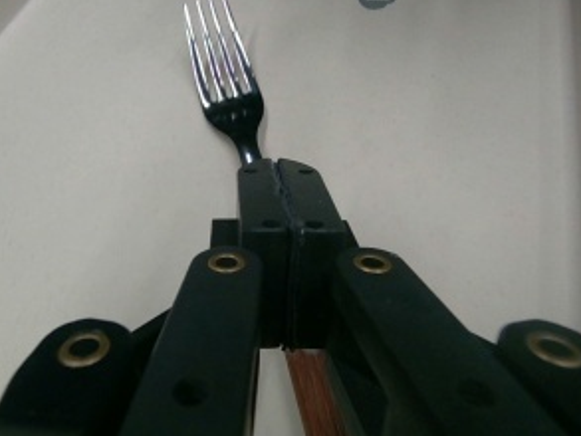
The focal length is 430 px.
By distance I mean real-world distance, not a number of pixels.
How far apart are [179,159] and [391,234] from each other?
0.081 metres

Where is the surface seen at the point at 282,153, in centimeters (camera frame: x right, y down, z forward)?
(-0.3, -2.4, 16.0)

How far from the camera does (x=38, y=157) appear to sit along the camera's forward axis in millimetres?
162

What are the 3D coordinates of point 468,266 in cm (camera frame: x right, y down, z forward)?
(5.4, 1.5, 13.8)

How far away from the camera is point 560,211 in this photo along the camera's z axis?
5.78 inches

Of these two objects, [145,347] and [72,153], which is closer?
[145,347]

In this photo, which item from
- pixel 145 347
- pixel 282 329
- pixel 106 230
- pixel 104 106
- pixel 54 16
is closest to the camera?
pixel 145 347

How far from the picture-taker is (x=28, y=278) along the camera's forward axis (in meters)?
0.137

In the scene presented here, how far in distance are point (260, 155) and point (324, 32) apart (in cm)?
7.3

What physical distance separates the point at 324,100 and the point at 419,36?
5.4cm

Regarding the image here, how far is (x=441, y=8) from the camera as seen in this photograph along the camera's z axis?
0.197 m

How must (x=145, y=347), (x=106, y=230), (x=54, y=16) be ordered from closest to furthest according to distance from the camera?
1. (x=145, y=347)
2. (x=106, y=230)
3. (x=54, y=16)

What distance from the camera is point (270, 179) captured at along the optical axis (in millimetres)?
104

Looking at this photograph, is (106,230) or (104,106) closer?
(106,230)

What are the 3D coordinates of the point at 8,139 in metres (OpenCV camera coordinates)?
(-0.117, -0.033, 0.166)

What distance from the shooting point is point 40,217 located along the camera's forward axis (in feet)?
0.487

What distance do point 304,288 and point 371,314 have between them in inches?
0.79

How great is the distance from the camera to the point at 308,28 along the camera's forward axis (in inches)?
7.64

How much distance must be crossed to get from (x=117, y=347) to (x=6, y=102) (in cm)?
17.0

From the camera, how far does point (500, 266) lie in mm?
138

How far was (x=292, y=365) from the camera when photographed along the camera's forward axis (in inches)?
4.10

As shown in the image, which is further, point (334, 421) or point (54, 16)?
point (54, 16)

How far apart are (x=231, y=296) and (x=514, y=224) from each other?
112 mm
